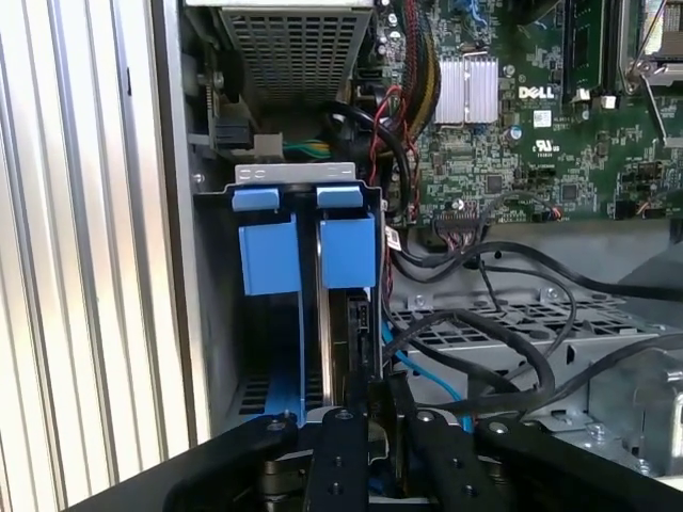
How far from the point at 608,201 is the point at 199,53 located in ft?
0.996

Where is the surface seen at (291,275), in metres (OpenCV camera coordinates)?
(-0.019, 0.005, 0.161)

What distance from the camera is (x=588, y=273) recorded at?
1.096 feet

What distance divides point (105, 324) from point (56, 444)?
0.324ft

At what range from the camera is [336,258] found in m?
0.161

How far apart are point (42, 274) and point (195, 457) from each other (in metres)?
0.274

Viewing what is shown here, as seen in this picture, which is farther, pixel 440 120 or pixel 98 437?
pixel 98 437

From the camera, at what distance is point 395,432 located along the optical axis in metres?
0.116

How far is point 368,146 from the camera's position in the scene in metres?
0.238

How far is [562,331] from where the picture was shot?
0.239 metres

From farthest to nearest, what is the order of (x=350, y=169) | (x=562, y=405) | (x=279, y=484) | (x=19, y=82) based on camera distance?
1. (x=19, y=82)
2. (x=562, y=405)
3. (x=350, y=169)
4. (x=279, y=484)

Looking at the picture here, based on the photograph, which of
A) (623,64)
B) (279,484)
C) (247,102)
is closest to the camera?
(279,484)

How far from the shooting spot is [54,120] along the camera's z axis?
28.6cm

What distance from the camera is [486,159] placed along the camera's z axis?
30.1 centimetres

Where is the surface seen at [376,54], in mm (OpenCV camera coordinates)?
(24, -139, 283)

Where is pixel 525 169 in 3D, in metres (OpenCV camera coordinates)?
(0.134, -0.067, 0.306)

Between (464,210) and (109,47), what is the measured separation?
27.2 cm

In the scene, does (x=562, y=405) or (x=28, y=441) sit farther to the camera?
(x=28, y=441)

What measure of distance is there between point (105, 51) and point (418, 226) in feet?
0.813

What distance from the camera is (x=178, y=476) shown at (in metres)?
0.085

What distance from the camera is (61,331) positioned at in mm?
302

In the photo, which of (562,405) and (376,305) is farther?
(562,405)

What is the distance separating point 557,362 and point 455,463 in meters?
0.182
